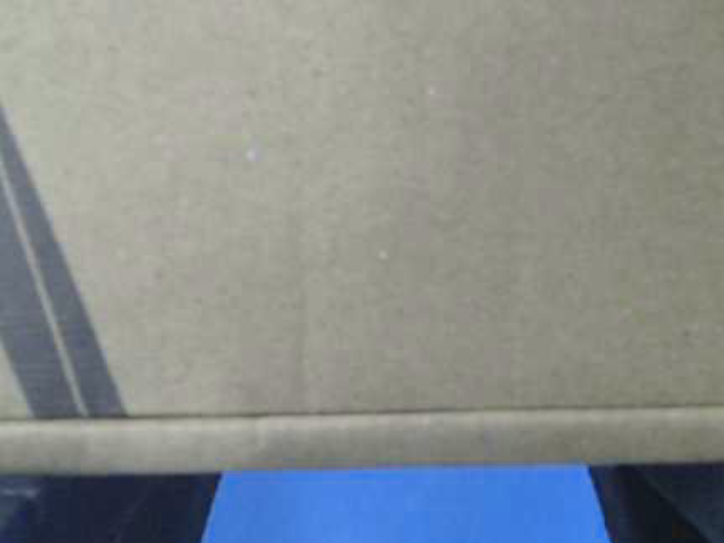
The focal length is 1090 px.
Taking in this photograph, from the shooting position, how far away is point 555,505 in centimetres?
27.7

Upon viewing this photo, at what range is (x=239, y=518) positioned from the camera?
0.278 meters

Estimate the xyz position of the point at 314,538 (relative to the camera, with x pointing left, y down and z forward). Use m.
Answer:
(0.012, 0.069, 0.279)

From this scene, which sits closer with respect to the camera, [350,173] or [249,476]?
[350,173]

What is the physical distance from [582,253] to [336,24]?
0.086ft

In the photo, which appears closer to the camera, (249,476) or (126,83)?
(126,83)

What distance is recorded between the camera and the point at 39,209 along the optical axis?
0.086 m

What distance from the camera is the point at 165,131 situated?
8.2 cm

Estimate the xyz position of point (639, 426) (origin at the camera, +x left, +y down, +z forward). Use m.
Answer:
(-0.024, 0.013, 0.093)

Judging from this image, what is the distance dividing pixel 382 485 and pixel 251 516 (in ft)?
0.113

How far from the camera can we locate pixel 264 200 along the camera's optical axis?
0.278 feet

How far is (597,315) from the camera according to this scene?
0.089m

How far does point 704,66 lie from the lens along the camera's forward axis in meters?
0.079

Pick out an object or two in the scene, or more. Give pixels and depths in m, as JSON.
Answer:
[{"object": "cardboard box", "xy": [420, 145], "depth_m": 0.082}]

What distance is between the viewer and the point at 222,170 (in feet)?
0.275

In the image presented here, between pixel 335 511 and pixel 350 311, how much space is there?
0.198 m
